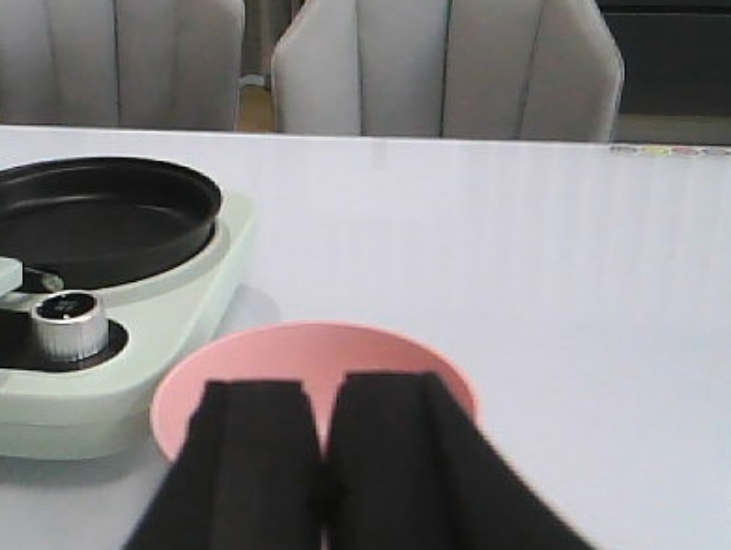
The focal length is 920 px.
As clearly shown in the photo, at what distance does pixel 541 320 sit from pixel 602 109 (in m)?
0.702

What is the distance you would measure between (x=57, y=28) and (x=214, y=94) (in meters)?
0.325

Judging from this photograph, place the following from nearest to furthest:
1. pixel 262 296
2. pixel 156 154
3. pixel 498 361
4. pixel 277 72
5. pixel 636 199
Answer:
pixel 498 361
pixel 262 296
pixel 636 199
pixel 156 154
pixel 277 72

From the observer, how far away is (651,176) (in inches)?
32.19

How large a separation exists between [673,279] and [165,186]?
13.40 inches

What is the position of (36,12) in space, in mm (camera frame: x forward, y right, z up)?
(1662, -617, 491)

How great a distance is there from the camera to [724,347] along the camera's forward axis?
0.553m

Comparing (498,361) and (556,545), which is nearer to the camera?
(556,545)

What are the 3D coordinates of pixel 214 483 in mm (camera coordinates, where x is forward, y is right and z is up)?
(91, -15, -20)

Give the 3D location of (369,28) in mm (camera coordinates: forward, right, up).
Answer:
(1313, 6, 356)

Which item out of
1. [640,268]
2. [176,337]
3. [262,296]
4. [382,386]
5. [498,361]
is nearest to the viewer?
[382,386]

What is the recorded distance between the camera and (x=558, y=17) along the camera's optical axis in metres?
1.246

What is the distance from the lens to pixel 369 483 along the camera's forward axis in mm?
95

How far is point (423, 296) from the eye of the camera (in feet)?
1.965

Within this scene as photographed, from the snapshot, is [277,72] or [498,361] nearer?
[498,361]

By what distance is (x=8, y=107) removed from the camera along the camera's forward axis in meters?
1.656

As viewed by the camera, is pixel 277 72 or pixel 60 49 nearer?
pixel 277 72

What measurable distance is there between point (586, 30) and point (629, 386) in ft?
2.666

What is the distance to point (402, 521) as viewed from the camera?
90mm

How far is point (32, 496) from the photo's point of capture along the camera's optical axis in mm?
411

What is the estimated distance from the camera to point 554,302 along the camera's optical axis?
1.965ft

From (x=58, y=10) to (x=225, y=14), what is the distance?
32.9 centimetres

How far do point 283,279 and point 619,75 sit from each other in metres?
0.742
